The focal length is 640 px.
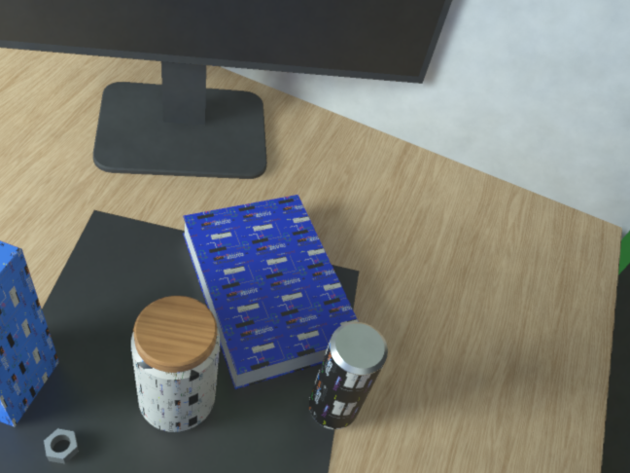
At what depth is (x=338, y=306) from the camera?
71.0 cm

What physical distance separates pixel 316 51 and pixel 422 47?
13.4cm

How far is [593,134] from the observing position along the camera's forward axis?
0.825 metres

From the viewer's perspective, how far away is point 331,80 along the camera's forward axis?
0.925m

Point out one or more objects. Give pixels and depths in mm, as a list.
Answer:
- nut [57, 438]: 606 mm
- jar [176, 362]: 526 mm
- book [266, 286]: 711 mm

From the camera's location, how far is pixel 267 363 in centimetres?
65.4

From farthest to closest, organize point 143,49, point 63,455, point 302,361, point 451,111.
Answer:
point 451,111, point 143,49, point 302,361, point 63,455

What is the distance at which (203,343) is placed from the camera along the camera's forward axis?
0.540 metres

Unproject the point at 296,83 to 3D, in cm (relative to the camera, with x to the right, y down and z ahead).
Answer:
(-2.8, -22.7, 95.3)

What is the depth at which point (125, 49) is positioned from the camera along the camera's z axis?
0.772 m

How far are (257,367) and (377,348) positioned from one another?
5.64 inches

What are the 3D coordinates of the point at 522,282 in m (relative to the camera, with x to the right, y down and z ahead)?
(0.270, 0.060, 0.818)

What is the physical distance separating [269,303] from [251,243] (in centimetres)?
8.2

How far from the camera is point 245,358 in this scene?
65.4cm

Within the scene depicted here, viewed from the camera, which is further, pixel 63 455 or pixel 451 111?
pixel 451 111

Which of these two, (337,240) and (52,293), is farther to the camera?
(337,240)

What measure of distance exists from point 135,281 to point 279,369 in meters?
0.194

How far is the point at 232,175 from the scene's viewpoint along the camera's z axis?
2.765ft
